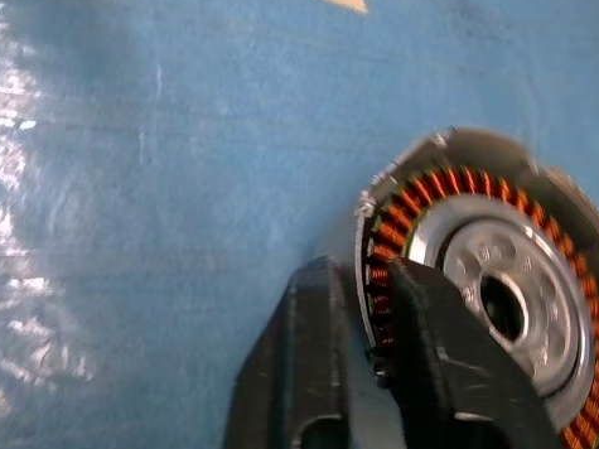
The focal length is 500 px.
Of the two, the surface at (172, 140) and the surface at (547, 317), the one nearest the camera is the surface at (547, 317).
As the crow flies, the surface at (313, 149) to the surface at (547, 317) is 3 inches.
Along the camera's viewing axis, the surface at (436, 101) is 8 inches out.
